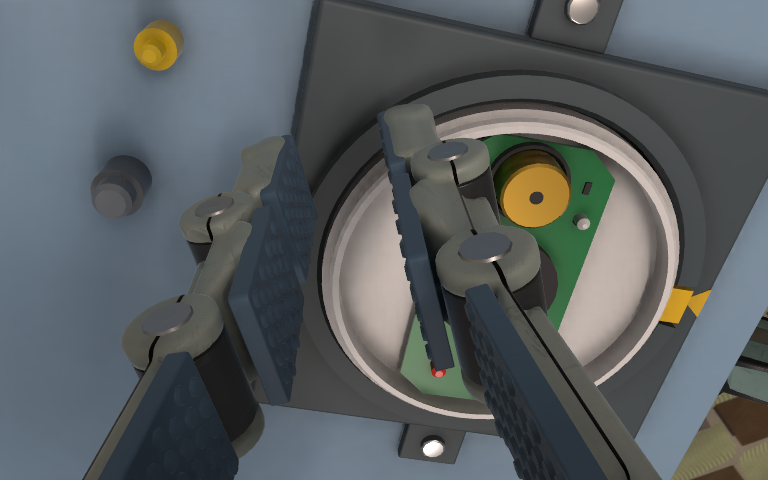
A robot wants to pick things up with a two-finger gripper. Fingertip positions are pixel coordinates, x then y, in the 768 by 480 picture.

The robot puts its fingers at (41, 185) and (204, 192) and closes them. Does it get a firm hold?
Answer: Yes

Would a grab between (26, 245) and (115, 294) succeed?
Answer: No

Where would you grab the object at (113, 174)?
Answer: [[69, 146], [180, 211]]

